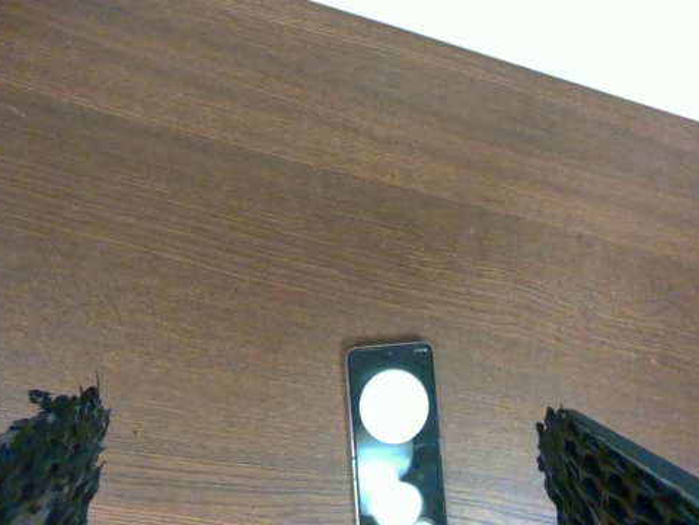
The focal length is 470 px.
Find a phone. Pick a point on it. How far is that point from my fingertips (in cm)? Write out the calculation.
Where the fingertips would meet: pixel (326, 430), depth ≈ 9.5 cm
Phone: pixel (391, 369), depth ≈ 37.4 cm
Ahead = object depth - fingertip depth = 37.4 - 9.5 = 27.9 cm
Right of the fingertips ≈ 4.8 cm
Down from the fingertips ≈ 5.0 cm
Distance = √(ahead² + right² + down²) = √(27.9² + 4.8² + 5.0²) = 28.7 cm
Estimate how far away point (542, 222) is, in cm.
42.6
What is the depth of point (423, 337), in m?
0.390
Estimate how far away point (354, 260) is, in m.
0.388
